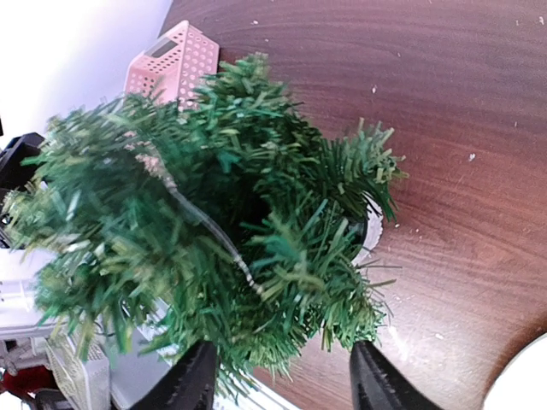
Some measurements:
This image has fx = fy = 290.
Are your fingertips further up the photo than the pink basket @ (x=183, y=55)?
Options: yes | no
no
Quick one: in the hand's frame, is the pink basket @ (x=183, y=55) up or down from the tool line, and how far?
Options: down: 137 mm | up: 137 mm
up: 137 mm
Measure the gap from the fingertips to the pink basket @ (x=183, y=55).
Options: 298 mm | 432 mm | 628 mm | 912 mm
432 mm
